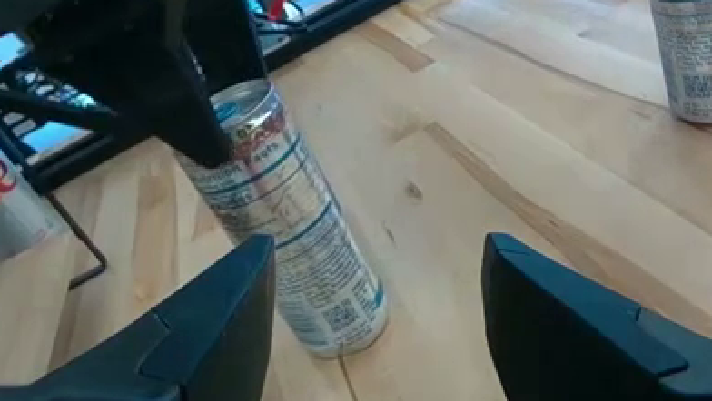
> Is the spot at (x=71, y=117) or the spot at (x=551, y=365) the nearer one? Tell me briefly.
Going with the spot at (x=551, y=365).
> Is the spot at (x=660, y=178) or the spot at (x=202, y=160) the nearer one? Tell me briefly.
Going with the spot at (x=202, y=160).
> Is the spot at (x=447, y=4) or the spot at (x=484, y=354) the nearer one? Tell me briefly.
Going with the spot at (x=484, y=354).
